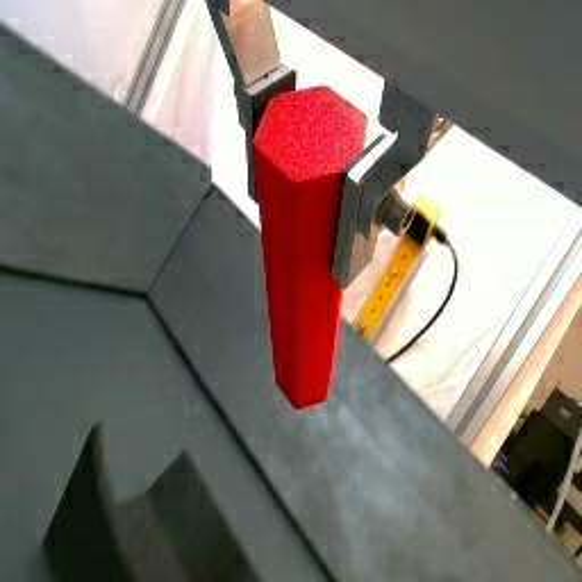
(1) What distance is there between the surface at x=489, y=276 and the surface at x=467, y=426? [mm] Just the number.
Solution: 174
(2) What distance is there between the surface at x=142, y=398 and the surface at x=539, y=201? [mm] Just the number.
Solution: 579
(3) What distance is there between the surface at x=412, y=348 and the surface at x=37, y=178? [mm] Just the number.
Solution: 547
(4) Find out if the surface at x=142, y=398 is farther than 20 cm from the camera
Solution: Yes.
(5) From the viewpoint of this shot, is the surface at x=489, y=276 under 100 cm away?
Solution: Yes.
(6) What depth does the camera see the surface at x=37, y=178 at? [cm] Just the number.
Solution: 41.1
